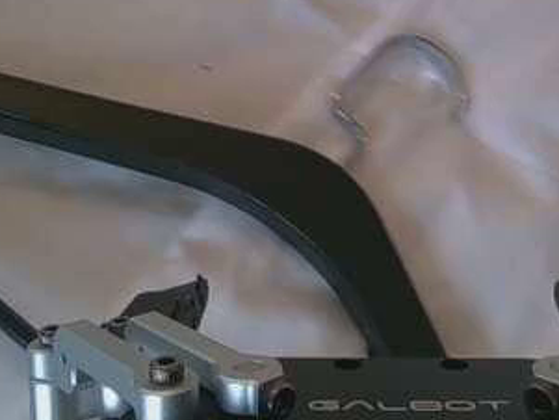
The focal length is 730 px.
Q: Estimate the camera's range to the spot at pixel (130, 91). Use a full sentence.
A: As far as I can tell, the spot at pixel (130, 91) is 34.1 centimetres from the camera.
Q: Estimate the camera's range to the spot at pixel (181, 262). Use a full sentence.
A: As far as I can tell, the spot at pixel (181, 262) is 31.5 centimetres from the camera.
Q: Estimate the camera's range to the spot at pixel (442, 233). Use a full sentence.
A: As far as I can tell, the spot at pixel (442, 233) is 33.4 centimetres from the camera.
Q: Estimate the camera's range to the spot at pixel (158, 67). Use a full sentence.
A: As far as I can tell, the spot at pixel (158, 67) is 34.8 centimetres from the camera.
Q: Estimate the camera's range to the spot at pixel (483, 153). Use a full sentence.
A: As far as I can tell, the spot at pixel (483, 153) is 35.4 centimetres from the camera.
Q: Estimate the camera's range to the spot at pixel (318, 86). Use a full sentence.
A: As far as I can tell, the spot at pixel (318, 86) is 35.8 centimetres from the camera.
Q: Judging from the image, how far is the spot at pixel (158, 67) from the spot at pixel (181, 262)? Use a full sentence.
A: From the spot at pixel (158, 67) to the spot at pixel (181, 262) it is 9.7 centimetres.
